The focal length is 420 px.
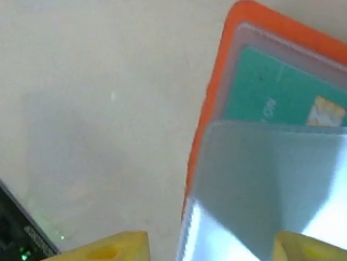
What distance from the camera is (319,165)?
0.335 ft

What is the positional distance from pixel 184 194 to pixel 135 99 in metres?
0.05

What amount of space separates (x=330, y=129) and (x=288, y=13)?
0.04 meters

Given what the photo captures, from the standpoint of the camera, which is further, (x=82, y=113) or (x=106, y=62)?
(x=82, y=113)

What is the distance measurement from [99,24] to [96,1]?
0.035 ft

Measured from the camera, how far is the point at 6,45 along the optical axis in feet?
1.00

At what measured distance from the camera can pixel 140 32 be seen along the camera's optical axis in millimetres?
182

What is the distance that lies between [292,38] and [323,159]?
0.04 metres

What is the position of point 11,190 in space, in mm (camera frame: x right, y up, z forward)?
(-146, -53, 398)

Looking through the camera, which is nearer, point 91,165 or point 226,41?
point 226,41

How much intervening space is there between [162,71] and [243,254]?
0.09m

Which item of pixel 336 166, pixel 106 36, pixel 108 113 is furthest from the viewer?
pixel 108 113

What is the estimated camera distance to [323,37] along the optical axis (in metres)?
0.12

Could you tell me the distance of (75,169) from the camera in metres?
0.28

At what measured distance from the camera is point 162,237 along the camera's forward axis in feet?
0.72

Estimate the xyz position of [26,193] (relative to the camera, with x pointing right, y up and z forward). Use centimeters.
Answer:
(-12.2, -5.2, 36.7)

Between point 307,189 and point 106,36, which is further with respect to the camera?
point 106,36

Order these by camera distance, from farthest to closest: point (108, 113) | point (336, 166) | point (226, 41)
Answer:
point (108, 113), point (226, 41), point (336, 166)

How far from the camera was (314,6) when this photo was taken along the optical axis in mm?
116

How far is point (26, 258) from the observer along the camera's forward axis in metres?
0.36

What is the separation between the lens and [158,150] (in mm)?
198

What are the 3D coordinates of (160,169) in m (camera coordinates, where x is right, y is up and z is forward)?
(-0.006, -0.018, 0.202)
